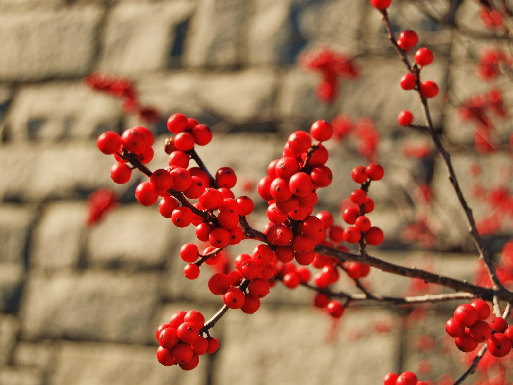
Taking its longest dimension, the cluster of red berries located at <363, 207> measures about 3.2 cm.
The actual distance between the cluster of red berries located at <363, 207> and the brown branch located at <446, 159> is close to 4.2 cm.
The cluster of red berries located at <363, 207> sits 27.5 cm from the camera.
